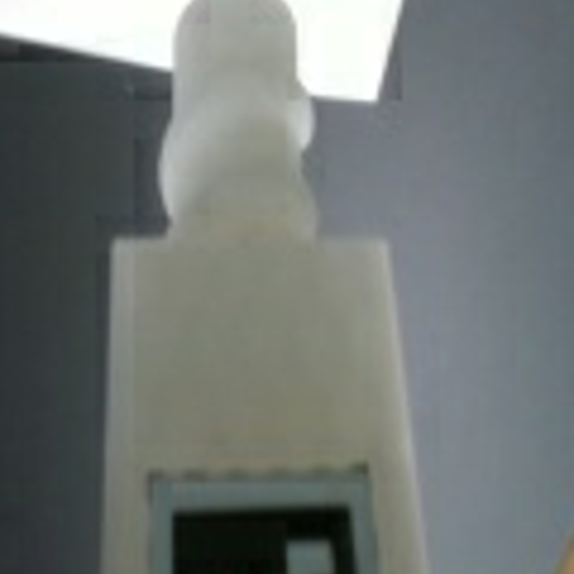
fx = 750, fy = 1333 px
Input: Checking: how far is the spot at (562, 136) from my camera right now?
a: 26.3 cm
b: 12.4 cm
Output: a
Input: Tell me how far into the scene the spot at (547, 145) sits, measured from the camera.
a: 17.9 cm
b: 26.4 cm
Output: b
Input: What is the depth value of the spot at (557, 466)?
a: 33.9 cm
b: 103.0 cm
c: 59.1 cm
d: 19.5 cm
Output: a
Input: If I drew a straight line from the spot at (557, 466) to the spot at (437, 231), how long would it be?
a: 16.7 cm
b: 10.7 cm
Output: b
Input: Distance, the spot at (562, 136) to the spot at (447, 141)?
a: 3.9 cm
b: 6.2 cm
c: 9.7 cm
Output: a
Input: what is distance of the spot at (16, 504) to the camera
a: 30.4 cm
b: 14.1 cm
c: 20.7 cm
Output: a
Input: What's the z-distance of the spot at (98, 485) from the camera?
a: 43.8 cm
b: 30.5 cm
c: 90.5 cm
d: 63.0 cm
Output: b
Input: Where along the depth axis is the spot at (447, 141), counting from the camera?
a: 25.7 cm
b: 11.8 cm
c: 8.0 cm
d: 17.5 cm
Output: a
